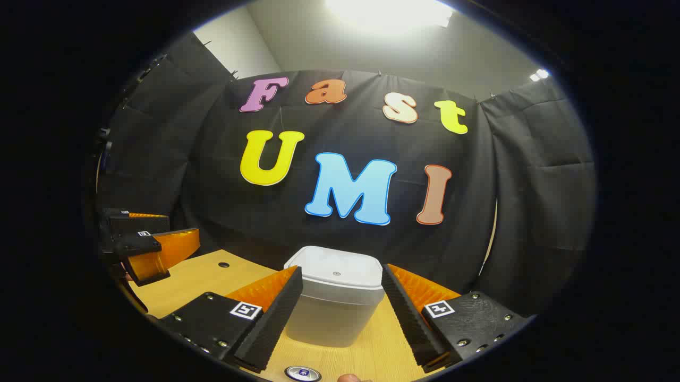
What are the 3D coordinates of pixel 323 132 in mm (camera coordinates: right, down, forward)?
(-84, -317, 697)

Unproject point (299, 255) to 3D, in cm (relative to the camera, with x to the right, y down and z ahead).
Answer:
(-9.8, 15.6, 36.2)

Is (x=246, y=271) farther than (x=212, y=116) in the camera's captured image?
No

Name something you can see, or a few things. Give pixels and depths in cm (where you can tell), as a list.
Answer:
- wooden table [202, 276]
- pop can [303, 373]
- white desktop bin [336, 310]: 23.0 cm

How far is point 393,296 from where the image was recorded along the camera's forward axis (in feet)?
0.34

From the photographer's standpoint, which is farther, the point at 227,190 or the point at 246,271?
the point at 227,190

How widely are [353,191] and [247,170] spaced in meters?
0.49

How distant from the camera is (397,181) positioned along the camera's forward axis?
2.183ft

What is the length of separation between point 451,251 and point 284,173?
0.87 m

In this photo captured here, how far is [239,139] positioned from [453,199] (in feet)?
3.56

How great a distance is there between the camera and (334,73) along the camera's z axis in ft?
2.43

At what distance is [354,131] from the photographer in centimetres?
69.2

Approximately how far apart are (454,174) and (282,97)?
0.98 metres

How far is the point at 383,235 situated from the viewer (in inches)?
26.26

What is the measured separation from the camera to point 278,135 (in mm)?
702

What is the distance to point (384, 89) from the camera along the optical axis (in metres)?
0.72

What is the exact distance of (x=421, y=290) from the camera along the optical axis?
0.09 metres
